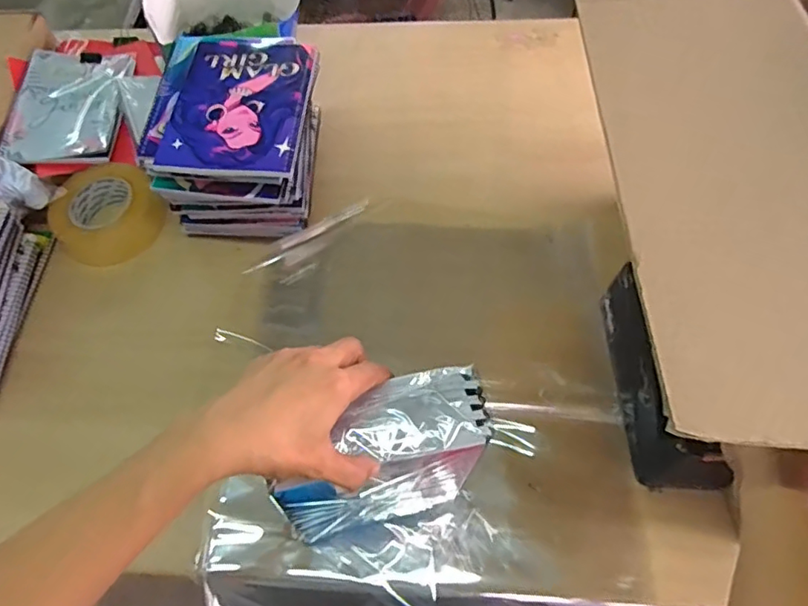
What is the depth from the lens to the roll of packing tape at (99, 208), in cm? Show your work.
Edge pixels: (47, 214), (167, 214)
Actual span parallel to the image plane ≈ 15.3 cm
Span in pixels = 167 - 47 = 120 px
Focal length ≈ 560 px
Depth = focal length * actual span / span in pixels = 560 * 15.3 / 120 = 71.4 cm
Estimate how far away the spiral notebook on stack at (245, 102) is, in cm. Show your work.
Edge pixels: (152, 168), (316, 53)
Actual span parallel to the image plane ≈ 22.0 cm
Span in pixels = sqrt((316 - 152)^2 + (168 - 53)^2) = 200 px
Depth = focal length * actual span / span in pixels = 560 * 22.0 / 200 = 61.6 cm
